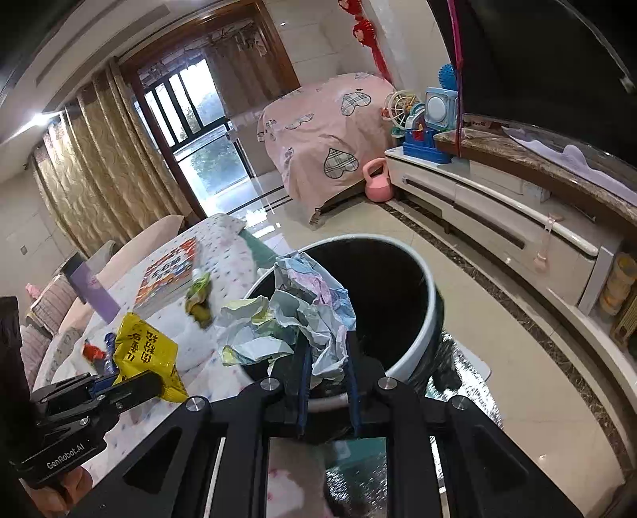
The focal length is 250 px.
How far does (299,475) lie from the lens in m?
0.144

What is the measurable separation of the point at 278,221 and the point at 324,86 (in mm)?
1123

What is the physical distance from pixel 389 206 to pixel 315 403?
1.358 meters

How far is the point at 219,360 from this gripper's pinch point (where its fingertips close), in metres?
0.170

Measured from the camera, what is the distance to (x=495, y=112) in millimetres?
577

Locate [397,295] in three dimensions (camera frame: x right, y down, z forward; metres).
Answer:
(0.085, 0.025, 0.274)

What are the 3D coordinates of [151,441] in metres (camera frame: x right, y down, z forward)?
(-0.049, 0.048, 0.044)

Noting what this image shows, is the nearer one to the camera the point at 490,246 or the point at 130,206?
the point at 490,246

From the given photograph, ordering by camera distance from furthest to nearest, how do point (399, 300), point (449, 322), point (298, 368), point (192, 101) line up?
point (192, 101)
point (449, 322)
point (399, 300)
point (298, 368)

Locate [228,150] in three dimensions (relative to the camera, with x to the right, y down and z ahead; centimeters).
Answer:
(-140.6, -181.5, 311.5)

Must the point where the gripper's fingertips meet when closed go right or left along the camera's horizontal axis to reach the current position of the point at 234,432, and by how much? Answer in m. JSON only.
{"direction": "left", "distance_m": 0.025}

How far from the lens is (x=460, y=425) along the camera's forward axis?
0.053m

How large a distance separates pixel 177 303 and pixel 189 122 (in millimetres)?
3698

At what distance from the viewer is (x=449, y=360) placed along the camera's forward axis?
192mm

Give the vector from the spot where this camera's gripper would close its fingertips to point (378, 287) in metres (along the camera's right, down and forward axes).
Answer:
(0.066, -0.019, 0.169)

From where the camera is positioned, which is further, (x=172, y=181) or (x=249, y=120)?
(x=249, y=120)

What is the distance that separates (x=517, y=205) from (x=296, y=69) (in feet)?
6.969

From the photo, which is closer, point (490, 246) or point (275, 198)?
point (490, 246)

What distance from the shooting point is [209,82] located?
241.2 cm

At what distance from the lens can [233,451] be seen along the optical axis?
47 mm

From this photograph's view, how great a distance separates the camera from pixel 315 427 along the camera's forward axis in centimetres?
15.3

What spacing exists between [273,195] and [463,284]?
2.002 m

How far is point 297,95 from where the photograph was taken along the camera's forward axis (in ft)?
5.345

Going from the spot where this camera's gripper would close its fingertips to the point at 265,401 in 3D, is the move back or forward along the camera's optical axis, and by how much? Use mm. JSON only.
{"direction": "back", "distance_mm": 61}

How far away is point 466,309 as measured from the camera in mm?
702

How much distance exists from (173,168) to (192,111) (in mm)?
1621

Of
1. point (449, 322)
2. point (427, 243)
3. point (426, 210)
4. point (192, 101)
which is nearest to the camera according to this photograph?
point (449, 322)
